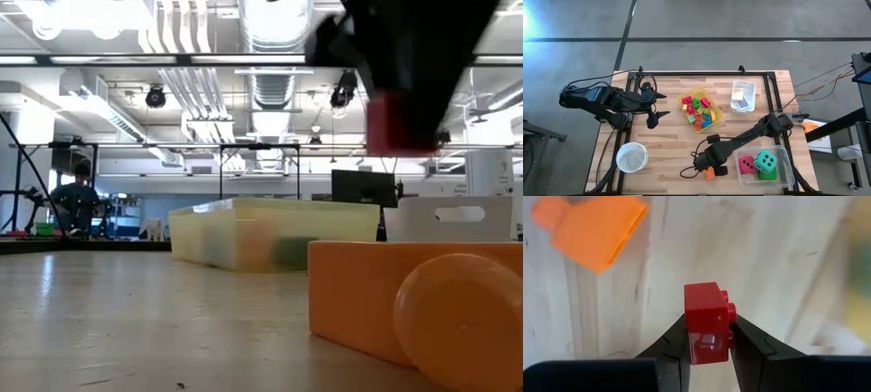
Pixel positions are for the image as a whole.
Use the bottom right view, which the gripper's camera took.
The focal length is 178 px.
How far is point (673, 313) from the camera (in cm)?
19.2
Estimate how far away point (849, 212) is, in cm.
17.1
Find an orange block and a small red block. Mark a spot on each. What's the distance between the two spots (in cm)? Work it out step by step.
Orange block: pixel (593, 228), depth ≈ 12.1 cm
Small red block: pixel (707, 324), depth ≈ 8.0 cm
Difference in the image plane ≈ 9.6 cm
Depth difference = 12.1 - 8.0 = 4.1 cm
Straight-line distance = sqrt(difference in the image plane^2 + depth difference^2) = sqrt(9.6^2 + 4.1^2) = 10.4 cm
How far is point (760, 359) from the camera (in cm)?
6.2
